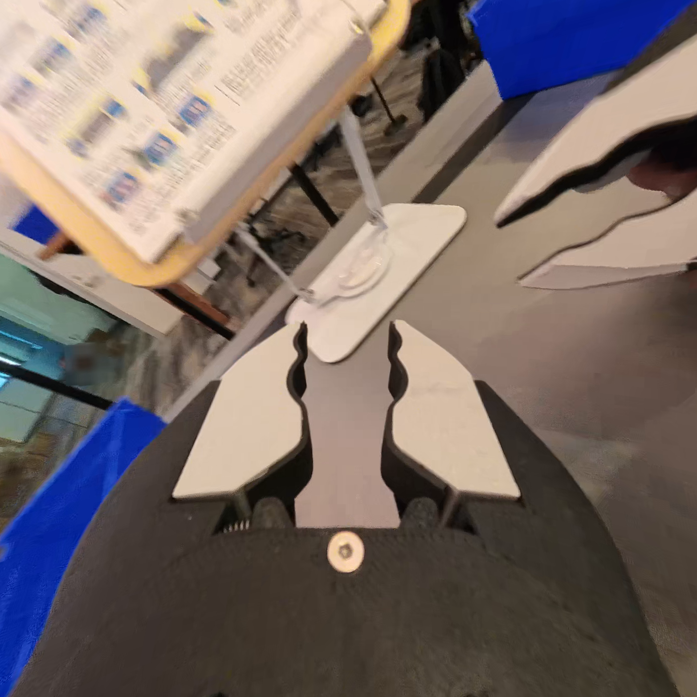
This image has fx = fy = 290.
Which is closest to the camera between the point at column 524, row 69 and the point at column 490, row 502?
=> the point at column 490, row 502
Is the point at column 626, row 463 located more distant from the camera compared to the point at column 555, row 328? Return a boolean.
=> false
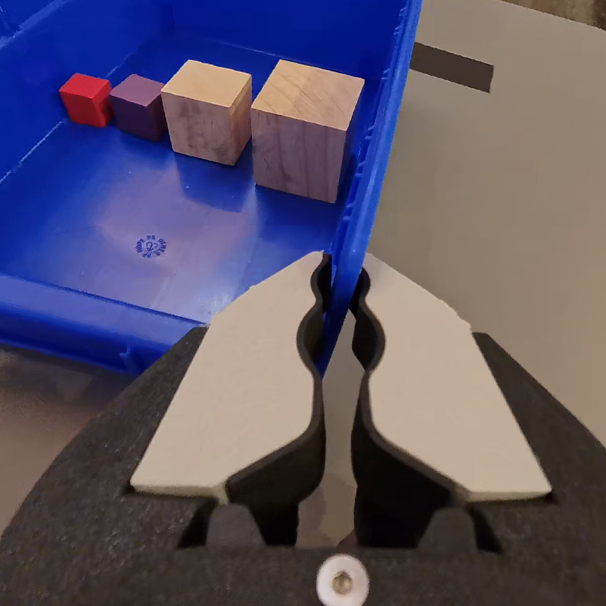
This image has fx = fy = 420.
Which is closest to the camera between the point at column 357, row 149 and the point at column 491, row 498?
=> the point at column 491, row 498
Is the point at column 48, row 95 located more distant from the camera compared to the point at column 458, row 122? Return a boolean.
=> false
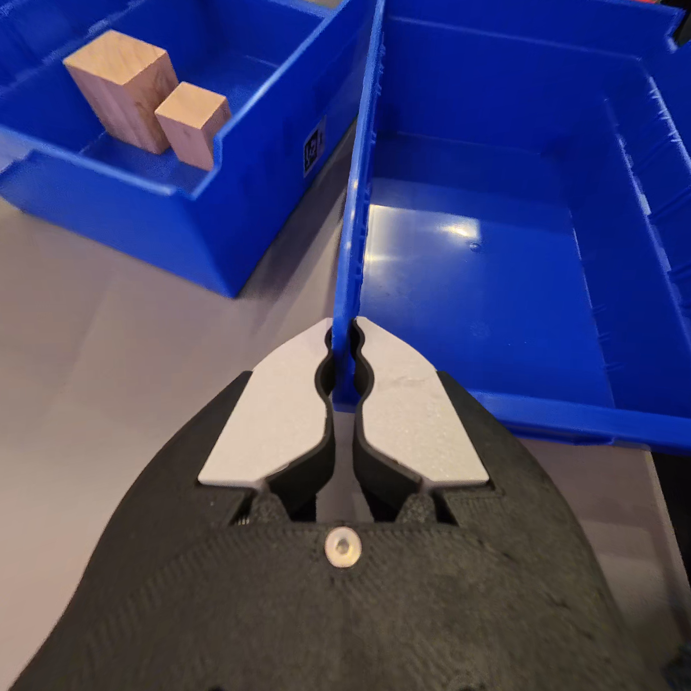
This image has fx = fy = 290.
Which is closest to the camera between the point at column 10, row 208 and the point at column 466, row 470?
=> the point at column 466, row 470
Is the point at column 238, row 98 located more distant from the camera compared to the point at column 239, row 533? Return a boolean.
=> true
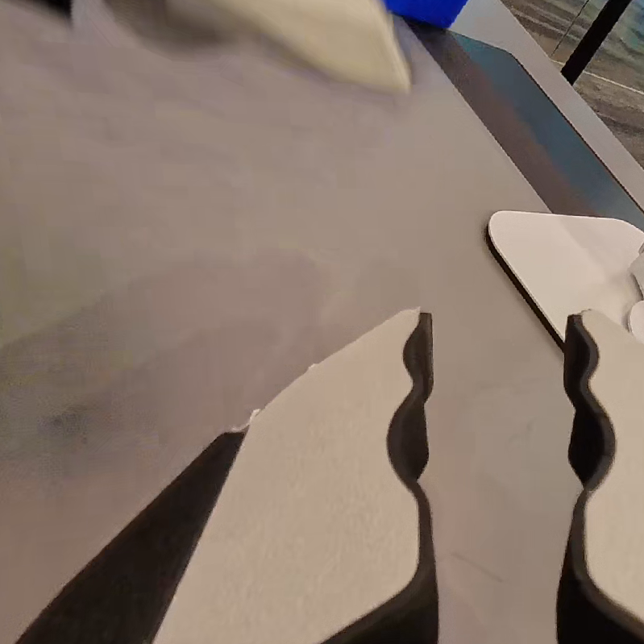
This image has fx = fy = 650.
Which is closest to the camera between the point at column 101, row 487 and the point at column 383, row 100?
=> the point at column 101, row 487
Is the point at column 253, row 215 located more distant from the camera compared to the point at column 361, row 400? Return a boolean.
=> true
